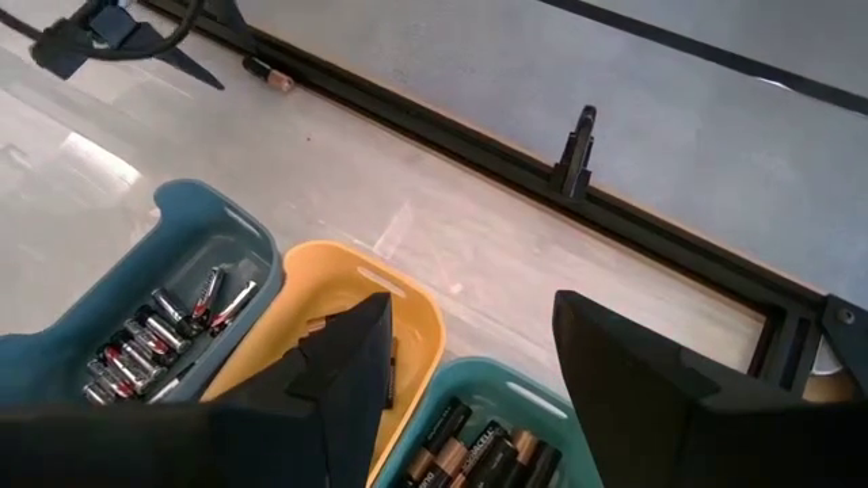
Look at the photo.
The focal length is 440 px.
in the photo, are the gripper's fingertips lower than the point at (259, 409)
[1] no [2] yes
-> 1
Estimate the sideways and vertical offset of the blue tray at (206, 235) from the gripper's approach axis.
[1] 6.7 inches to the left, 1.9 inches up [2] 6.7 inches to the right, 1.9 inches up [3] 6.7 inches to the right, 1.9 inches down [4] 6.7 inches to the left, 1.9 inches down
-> 4
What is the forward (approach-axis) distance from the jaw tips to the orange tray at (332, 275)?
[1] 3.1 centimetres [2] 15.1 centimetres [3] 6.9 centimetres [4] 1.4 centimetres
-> 2
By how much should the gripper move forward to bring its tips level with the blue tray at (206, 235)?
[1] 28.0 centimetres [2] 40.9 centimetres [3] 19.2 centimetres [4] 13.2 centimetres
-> 3
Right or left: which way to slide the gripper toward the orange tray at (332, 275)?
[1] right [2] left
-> 2
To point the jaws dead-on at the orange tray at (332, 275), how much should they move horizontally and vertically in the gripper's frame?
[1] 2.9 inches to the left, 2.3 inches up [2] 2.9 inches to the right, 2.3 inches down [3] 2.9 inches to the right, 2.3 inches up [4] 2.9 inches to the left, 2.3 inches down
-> 4
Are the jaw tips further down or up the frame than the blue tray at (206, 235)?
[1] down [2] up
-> 1
